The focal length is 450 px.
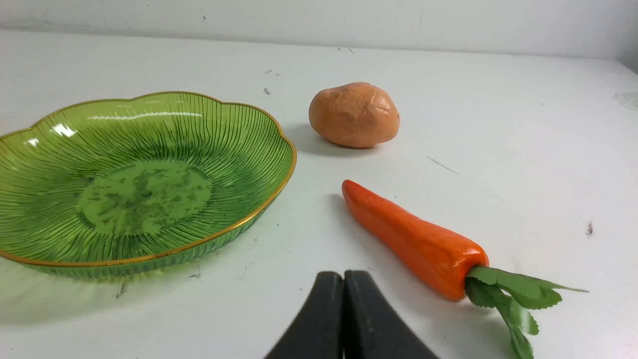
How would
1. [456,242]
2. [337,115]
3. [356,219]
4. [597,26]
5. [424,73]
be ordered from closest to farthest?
[456,242], [356,219], [337,115], [424,73], [597,26]

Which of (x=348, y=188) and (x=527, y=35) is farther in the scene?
(x=527, y=35)

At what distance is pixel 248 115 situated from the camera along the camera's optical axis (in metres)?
0.437

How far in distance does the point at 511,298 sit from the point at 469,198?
0.513ft

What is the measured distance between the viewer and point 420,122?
52.3cm

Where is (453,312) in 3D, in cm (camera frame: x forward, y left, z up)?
(29.5, -8.1, -8.1)

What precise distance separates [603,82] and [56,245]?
0.708 metres

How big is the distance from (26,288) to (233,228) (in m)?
0.142

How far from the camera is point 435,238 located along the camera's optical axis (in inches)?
11.72

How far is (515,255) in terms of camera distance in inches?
13.54

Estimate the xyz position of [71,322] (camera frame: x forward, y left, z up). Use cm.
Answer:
(27.7, 15.7, -8.2)

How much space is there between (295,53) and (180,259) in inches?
19.12

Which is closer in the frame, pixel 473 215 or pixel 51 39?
pixel 473 215

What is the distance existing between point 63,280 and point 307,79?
0.404m

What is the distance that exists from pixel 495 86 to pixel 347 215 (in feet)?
1.210

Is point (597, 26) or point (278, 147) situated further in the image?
point (597, 26)

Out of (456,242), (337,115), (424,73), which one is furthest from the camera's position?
(424,73)

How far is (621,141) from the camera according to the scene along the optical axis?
0.508 metres

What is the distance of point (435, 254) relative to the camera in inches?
11.47

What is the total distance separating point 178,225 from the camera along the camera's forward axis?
352mm

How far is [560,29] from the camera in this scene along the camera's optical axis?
0.724 meters

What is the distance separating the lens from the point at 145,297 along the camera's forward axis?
0.966 feet

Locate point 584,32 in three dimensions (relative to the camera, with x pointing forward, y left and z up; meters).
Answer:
(0.726, -0.408, 0.249)
